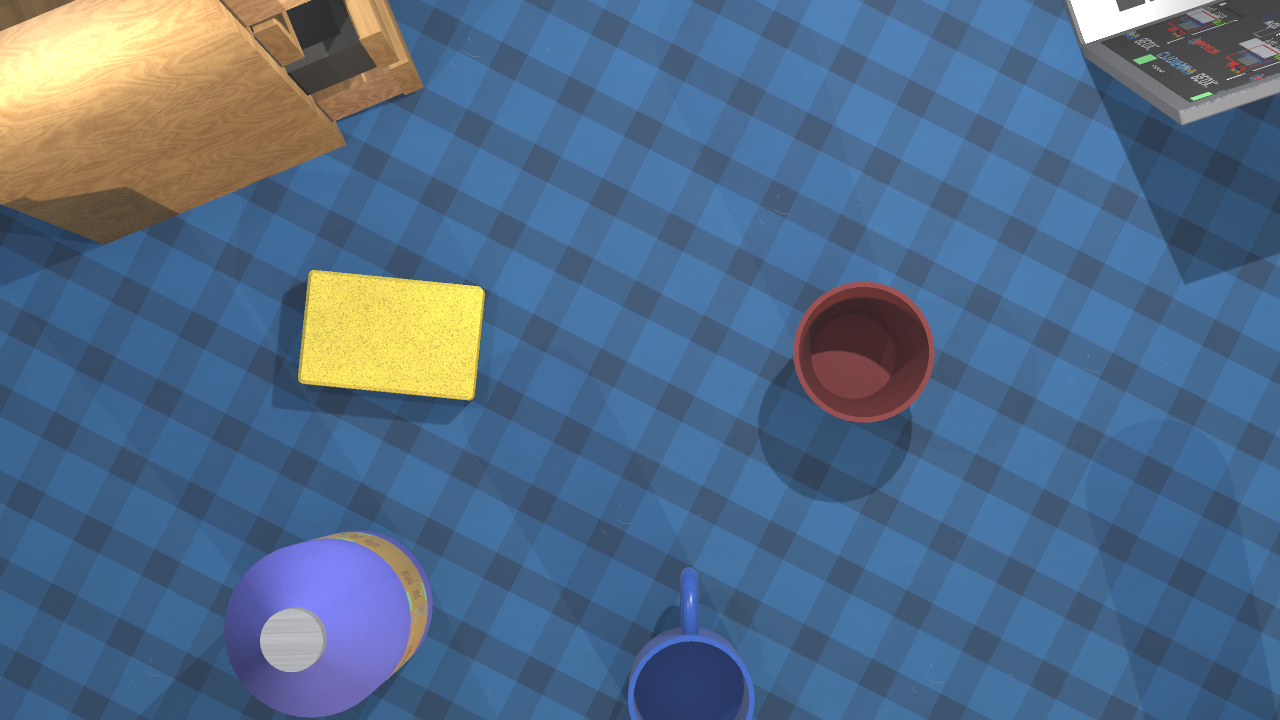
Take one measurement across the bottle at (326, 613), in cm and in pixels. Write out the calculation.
Real size: about 8.5 cm
Edge pixels: (305, 542), (354, 705)
Size in pixels = sqrt((354 - 305)^2 + (705 - 542)^2) = 170 px
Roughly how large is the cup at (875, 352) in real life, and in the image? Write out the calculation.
Real size: about 7.9 cm
Edge pixels: (793, 352), (933, 352)
Size in pixels = 933 - 793 = 140 px
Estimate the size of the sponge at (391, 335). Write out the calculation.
Real size: about 10.3 cm
Edge pixels: (303, 326), (480, 344)
Size in pixels = sqrt((480 - 303)^2 + (344 - 326)^2) = 178 px
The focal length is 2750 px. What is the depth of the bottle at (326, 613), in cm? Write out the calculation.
Depth = focal length * real size / size in pixels = 2750 * 8.5 / 170 = 137.5 cm
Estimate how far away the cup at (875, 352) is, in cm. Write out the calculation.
Depth = focal length * real size / size in pixels = 2750 * 7.9 / 140 = 155.2 cm
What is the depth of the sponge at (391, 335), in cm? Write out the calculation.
Depth = focal length * real size / size in pixels = 2750 * 10.3 / 178 = 159.1 cm
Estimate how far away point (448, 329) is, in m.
1.598
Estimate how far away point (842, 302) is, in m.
1.584
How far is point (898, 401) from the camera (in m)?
1.562
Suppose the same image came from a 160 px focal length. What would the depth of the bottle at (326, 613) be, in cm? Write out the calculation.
Depth = focal length * real size / size in pixels = 160 * 8.5 / 170 = 8.0 cm
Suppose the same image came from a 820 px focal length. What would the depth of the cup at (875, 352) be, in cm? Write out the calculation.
Depth = focal length * real size / size in pixels = 820 * 7.9 / 140 = 46.3 cm
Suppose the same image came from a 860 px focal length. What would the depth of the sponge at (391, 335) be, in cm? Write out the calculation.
Depth = focal length * real size / size in pixels = 860 * 10.3 / 178 = 49.8 cm
